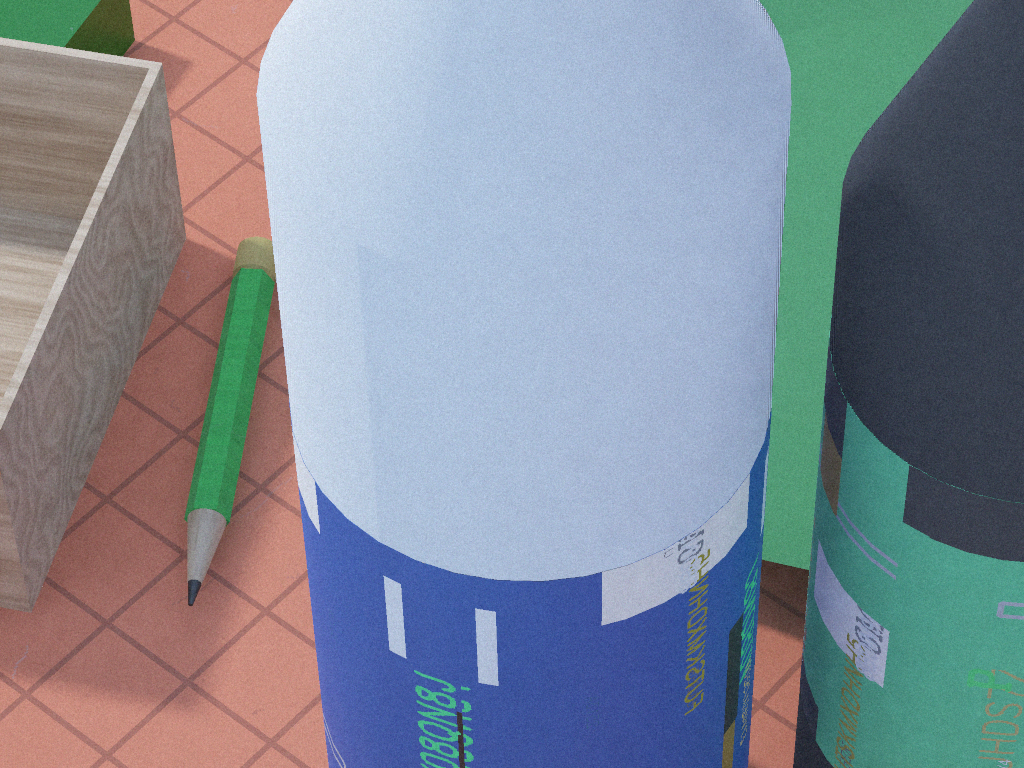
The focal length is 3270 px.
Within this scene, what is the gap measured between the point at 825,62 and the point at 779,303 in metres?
0.087

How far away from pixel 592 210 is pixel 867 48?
37.8 centimetres

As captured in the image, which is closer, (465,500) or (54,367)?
(465,500)

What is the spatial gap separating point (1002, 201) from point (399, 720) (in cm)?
15.5

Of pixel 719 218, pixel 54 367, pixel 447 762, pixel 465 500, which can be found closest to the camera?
pixel 719 218

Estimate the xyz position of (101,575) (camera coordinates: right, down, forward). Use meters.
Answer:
(-0.096, 0.045, 0.765)

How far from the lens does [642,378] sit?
53.3cm

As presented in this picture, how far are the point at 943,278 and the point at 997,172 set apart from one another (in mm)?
22

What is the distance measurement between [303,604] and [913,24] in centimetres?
24.4

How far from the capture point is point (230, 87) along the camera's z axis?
0.870 m

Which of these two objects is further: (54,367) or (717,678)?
(54,367)

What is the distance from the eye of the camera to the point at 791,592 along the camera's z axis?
2.488 feet

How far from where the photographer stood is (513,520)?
0.555 meters

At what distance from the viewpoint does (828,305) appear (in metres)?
0.810

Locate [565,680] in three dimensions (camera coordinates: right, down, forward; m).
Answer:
(0.010, 0.054, 0.591)

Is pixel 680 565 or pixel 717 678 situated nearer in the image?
pixel 680 565

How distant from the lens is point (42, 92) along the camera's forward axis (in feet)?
2.631

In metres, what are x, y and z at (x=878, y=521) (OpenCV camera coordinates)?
(0.068, 0.026, 0.609)

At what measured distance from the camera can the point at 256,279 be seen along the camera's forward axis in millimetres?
811

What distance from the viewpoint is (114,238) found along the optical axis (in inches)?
30.44

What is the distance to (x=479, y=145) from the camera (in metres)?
0.502

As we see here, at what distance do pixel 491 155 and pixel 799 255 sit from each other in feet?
1.078

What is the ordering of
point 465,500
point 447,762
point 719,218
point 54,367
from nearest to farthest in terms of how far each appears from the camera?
point 719,218 → point 465,500 → point 447,762 → point 54,367
